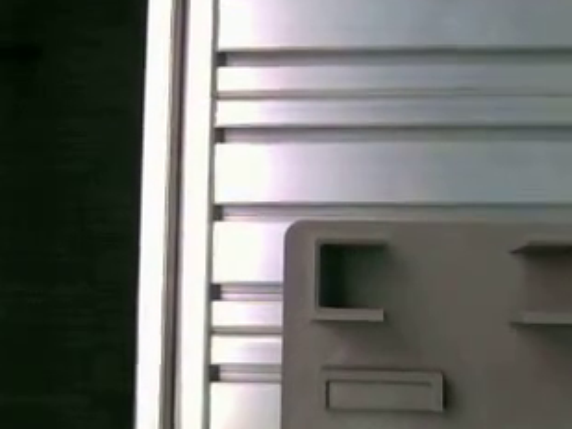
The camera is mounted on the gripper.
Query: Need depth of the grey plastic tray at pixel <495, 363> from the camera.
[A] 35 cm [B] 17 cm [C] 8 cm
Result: [A]
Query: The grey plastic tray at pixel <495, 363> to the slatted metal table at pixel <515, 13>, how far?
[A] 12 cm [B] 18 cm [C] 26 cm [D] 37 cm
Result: [B]
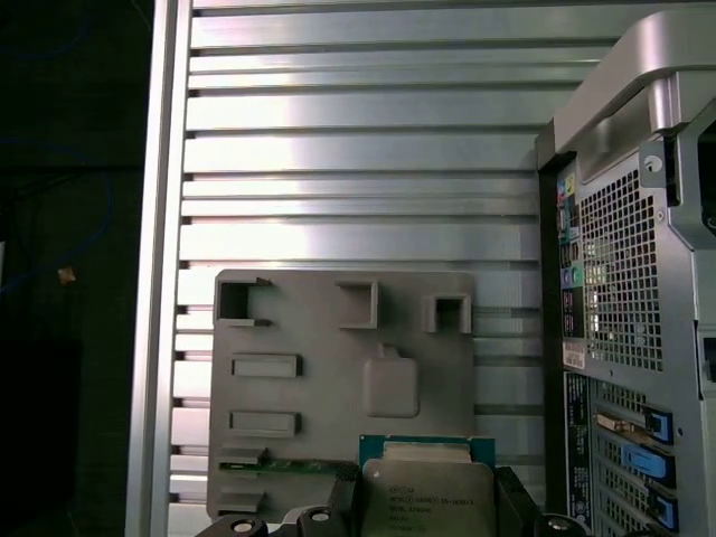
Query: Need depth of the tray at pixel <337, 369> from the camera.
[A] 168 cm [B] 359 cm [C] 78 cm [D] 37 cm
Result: [D]
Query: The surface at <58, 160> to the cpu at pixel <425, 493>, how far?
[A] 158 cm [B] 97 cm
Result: [A]
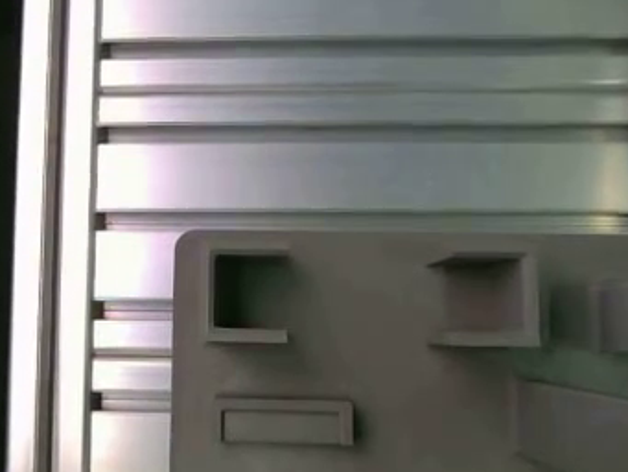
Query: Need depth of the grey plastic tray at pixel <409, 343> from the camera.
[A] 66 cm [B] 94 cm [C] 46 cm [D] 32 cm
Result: [D]
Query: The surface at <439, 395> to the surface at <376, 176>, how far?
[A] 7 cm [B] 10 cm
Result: [B]
